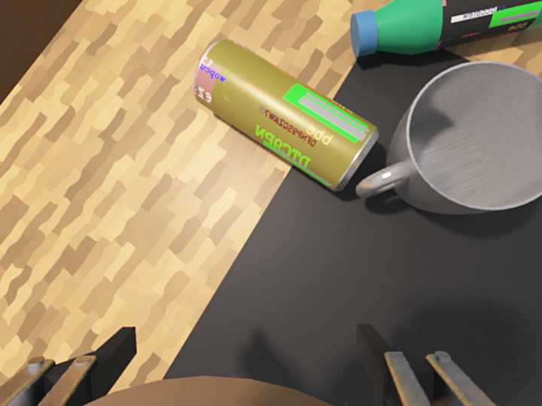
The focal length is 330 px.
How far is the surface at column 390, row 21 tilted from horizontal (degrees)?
25°.
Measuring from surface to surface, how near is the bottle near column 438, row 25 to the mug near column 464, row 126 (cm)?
4 cm.
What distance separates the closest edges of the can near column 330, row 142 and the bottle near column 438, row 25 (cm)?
4 cm.
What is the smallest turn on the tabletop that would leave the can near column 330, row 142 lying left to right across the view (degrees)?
35°.
